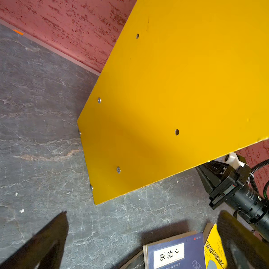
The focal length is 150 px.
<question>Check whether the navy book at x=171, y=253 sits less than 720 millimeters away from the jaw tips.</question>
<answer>Yes</answer>
